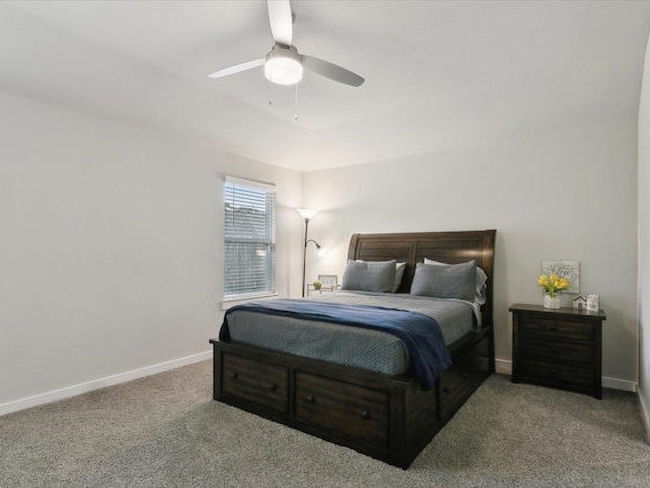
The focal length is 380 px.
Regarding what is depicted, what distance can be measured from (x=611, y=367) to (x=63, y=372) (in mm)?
4852

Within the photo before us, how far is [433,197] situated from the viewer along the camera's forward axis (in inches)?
181

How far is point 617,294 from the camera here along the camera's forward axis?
358 centimetres

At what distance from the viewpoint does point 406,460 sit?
2212 millimetres

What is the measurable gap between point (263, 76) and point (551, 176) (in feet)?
9.69

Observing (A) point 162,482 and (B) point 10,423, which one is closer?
(A) point 162,482

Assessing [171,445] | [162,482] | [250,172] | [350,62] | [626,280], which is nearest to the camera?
[162,482]

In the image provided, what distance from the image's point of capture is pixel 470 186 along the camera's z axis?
4368mm

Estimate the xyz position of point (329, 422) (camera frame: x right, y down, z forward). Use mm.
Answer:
(28, 1170, 2523)

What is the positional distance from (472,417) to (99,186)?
145 inches

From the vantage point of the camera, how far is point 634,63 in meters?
2.85

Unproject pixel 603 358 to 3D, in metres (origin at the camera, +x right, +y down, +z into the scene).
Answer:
(2.58, 1.06, 3.62)

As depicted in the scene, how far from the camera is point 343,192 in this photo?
5.38 meters

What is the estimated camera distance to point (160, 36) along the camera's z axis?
8.33 ft

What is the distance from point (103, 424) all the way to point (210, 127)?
2.88 meters

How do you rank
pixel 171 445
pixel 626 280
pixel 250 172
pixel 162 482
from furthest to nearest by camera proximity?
pixel 250 172
pixel 626 280
pixel 171 445
pixel 162 482

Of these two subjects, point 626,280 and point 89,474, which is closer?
point 89,474

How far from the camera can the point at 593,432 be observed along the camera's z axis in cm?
266

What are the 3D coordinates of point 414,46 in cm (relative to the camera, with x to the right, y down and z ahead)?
(62, -137, 268)

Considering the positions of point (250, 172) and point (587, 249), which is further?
point (250, 172)

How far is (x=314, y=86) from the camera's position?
3.39m

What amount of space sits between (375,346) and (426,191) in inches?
108

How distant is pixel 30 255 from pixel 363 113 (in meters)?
3.27
